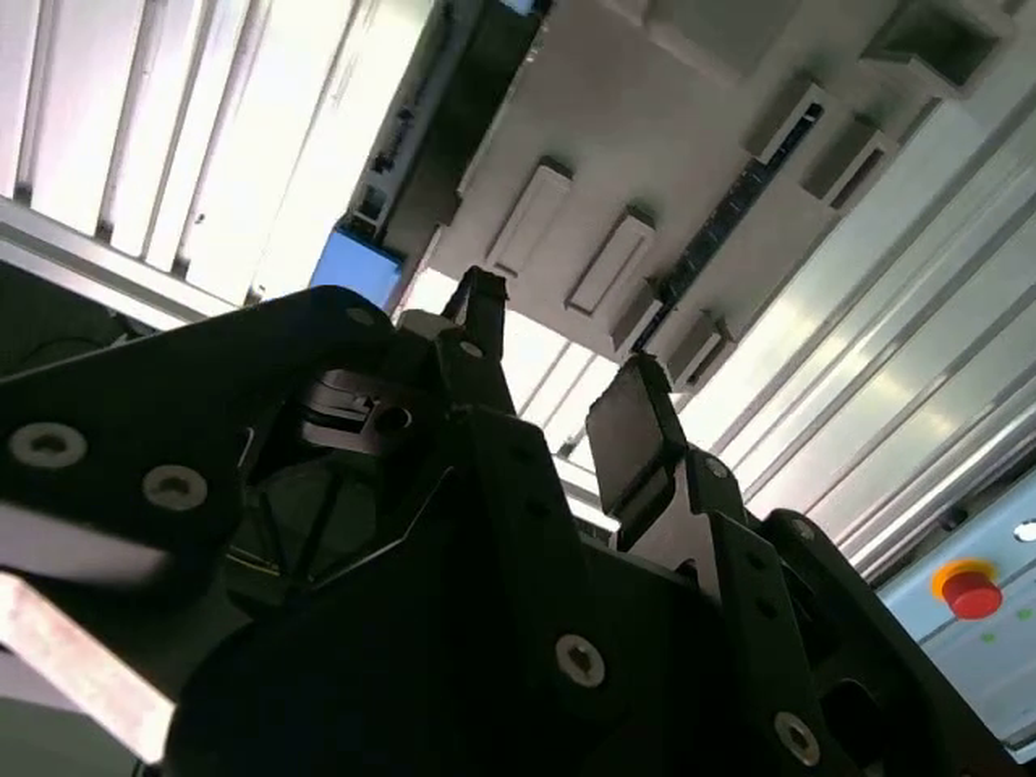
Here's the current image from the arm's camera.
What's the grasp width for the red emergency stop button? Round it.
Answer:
3 centimetres.
